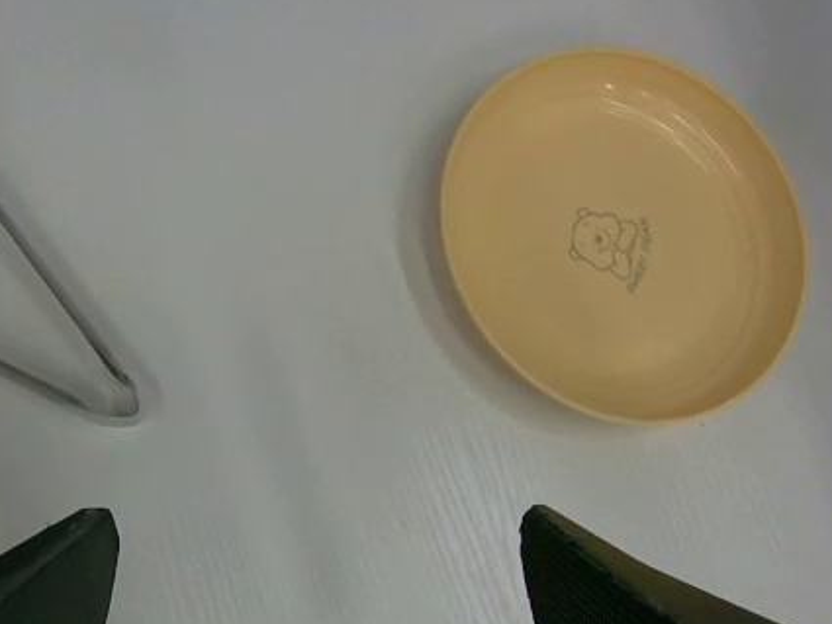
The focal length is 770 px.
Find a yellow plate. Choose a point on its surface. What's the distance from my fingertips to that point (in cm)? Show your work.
Where the fingertips would meet: pixel (312, 526), depth ≈ 14.9 cm
Yellow plate: pixel (621, 222), depth ≈ 40.3 cm
Ahead = object depth - fingertip depth = 40.3 - 14.9 = 25.4 cm
Right of the fingertips ≈ 16.5 cm
Down from the fingertips ≈ -12.8 cm
Total distance = √(ahead² + right² + down²) = √(25.4² + 16.5² + (-12.8)²) = 32.9 cm
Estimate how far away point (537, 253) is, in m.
0.391
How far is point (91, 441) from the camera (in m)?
0.344
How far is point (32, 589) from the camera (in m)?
0.109
